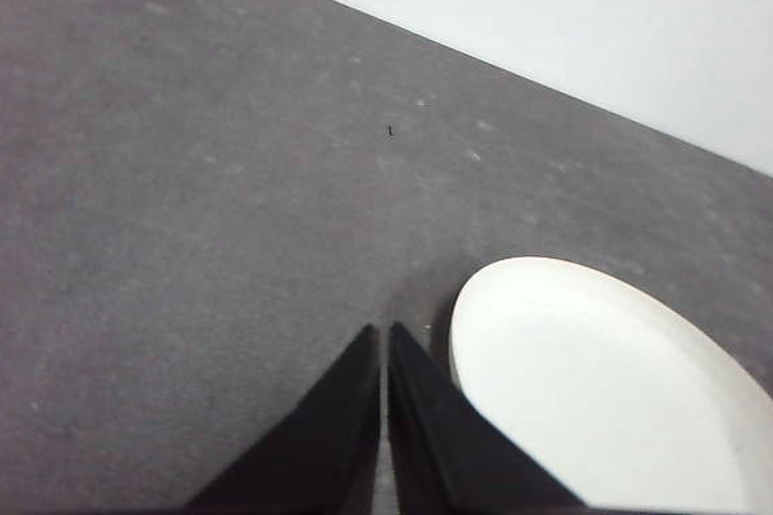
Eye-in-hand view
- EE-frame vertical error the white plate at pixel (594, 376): down: 0.139 m
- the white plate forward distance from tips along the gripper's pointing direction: 0.173 m
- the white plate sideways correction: right: 0.115 m
